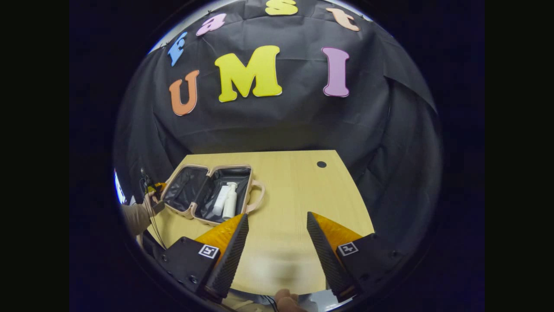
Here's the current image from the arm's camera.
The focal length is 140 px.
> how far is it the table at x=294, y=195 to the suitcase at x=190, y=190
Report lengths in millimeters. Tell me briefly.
From the table at x=294, y=195 to the suitcase at x=190, y=190 it is 468 millimeters.
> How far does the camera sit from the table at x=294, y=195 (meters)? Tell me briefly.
Along the camera's viewing axis, the table at x=294, y=195 is 0.582 meters out.
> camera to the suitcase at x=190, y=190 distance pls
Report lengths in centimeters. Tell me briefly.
The estimated depth of the suitcase at x=190, y=190 from the camera is 55.7 centimeters.
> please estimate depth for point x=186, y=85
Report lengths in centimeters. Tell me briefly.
Point x=186, y=85 is at a depth of 57.6 centimeters.
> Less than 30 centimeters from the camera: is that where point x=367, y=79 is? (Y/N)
N.
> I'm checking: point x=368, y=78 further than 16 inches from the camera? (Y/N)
Y.
